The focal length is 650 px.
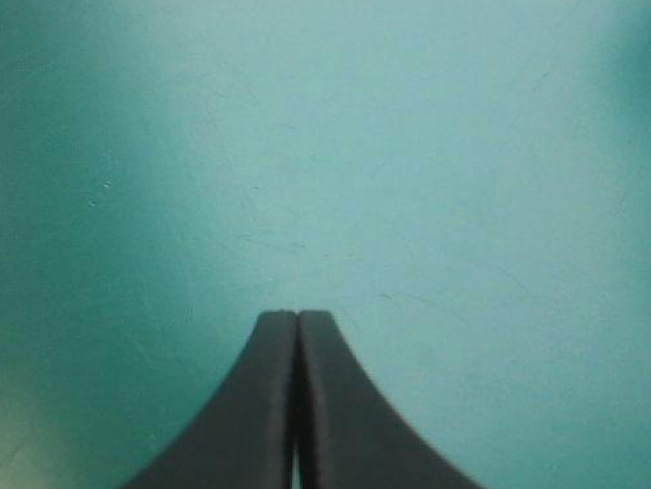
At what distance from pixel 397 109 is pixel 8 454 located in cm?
29.0

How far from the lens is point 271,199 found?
37.9 cm

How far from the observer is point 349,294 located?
14.84 inches

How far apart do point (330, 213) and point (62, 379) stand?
0.174 m

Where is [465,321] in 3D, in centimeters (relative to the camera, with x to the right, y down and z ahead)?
(8.0, 4.4, 38.1)

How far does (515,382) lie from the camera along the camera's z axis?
1.246 ft

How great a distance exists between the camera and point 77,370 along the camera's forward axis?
1.172 feet

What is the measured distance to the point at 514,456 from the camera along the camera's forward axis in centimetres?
37.3

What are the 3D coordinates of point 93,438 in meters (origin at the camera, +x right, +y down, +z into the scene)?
(-0.124, 0.103, 0.353)

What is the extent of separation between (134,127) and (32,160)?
0.201ft

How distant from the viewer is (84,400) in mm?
355

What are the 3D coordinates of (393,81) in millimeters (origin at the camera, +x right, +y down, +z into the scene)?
(43, -101, 399)

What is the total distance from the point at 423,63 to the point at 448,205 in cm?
9.2

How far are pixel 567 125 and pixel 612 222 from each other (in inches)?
2.53

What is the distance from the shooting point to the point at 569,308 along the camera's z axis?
0.389 metres

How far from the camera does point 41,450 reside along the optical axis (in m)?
0.349

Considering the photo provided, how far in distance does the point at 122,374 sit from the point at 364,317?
0.451 feet

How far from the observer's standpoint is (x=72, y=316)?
14.21 inches
